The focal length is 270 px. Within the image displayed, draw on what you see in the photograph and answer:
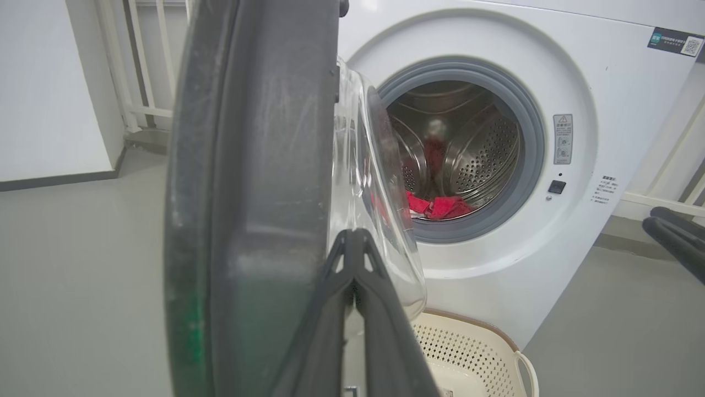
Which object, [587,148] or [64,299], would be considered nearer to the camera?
[587,148]

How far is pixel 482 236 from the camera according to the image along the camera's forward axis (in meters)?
0.518

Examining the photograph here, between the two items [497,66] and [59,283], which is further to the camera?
[59,283]

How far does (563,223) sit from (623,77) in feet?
0.779

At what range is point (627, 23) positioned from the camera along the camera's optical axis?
0.325 metres

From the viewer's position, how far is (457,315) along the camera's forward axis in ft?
1.899

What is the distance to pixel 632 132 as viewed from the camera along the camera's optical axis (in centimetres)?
37.2

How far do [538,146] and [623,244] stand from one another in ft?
3.838

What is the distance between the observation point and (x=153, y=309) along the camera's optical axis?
2.120 feet

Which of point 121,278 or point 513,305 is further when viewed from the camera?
point 121,278

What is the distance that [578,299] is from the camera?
2.751ft

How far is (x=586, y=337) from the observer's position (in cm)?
70.6

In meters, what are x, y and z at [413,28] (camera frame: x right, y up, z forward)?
(0.091, 0.247, 0.400)

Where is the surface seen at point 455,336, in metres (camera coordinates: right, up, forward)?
(0.226, -0.316, 0.583)

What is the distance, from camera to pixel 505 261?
514 mm

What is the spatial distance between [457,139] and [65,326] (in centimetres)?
109.4

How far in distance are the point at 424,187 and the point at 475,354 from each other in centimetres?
47.2

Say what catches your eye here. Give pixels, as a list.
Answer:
- white railing (143, 66)
- door (259, 193)
- wall (49, 88)
